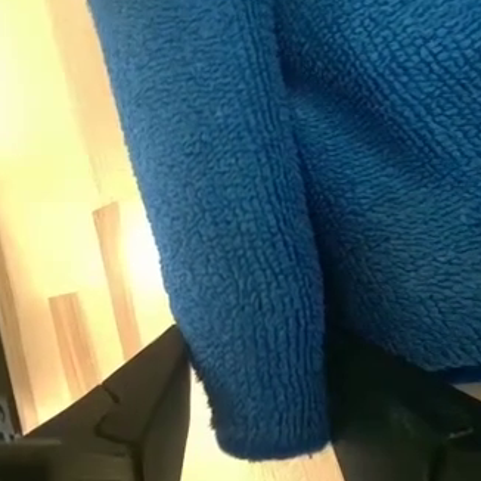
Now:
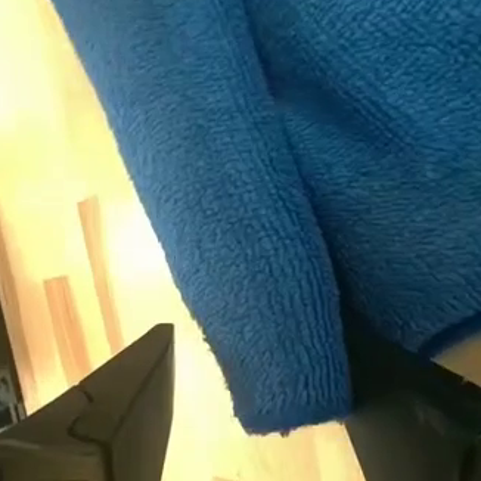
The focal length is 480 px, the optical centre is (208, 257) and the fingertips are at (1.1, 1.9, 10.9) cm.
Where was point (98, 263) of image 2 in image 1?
[115, 278]
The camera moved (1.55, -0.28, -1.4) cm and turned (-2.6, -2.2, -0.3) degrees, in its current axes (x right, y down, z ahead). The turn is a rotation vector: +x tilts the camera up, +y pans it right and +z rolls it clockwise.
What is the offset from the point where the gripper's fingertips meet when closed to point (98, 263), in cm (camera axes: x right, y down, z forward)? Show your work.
Same point in image 1: (115, 278)
Lens distortion: small
Without the rotation = (115, 278) rotated by (2.6, 2.2, 0.3) degrees = (134, 256)
Disparity in x = 134 - 98 = 36 px
Pixels from centre = 134 - 208 = -74 px
Depth = (focal length · move right - pixels from centre · move ahead) / disparity = (480 · 1.55 - (-74) · (-1.4)) / 36 = (744 - 103.6) / 36 = 640.4 / 36 = 17.8 cm
Right of the camera = (x - centre x) · depth / focal length = (98 - 208) · 17.8 / 480 = -4.1 cm
Down from the camera = (y - centre y) · depth / focal length = (263 - 257) · 17.8 / 480 = 0.2 cm
Offset = (right, down, depth) - fingertips = (-4.1, 0.2, 17.8) - (1.1, 1.9, 10.9) = (-5.2, -1.7, 6.9) cm
Between the fingers? no
